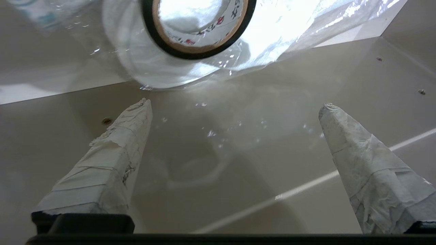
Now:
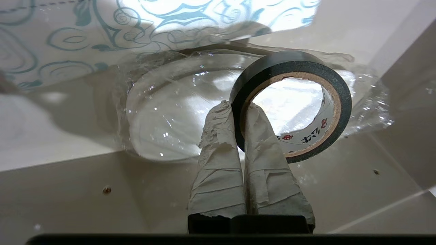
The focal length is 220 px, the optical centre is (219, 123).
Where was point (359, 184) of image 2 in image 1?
[402, 106]
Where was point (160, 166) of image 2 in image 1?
[168, 96]
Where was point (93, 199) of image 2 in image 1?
[94, 131]
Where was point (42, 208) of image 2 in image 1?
[37, 141]
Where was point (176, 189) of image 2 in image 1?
[189, 117]
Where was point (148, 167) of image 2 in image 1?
[154, 97]
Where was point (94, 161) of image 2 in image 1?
[91, 92]
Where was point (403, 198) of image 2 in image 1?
out of view
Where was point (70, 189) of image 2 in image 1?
[67, 121]
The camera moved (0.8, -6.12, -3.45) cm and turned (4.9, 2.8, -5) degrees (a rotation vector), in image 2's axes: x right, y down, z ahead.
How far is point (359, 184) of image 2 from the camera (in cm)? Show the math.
Same point in image 1: (402, 106)
Lens distortion: small
Corrected for the turn = (402, 106) rotated by (-4.9, -2.8, 5) degrees = (384, 140)
Parallax in y = 140 − 184 = -44 px
Pixels from centre = 140 − 123 = 17 px
Depth = (focal length × move down − pixels from centre × move ahead) / parallax = (220 × (-6.12) − 17 × (-3.45)) / (-44) = (-1346.4 − (-58.65)) / (-44) = -1287.75 / (-44) = 29.3 cm
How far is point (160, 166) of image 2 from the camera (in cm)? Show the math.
Same point in image 1: (168, 96)
Lens distortion: small
Corrected for the turn = (168, 96) rotated by (-4.9, -2.8, 5) degrees = (159, 110)
Parallax in y = 110 − 166 = -56 px
Pixels from centre = 110 − 123 = -13 px
Depth = (focal length × move down − pixels from centre × move ahead) / parallax = (220 × (-6.12) − (-13) × (-3.45)) / (-56) = (-1346.4 − 44.85) / (-56) = -1391.25 / (-56) = 24.8 cm
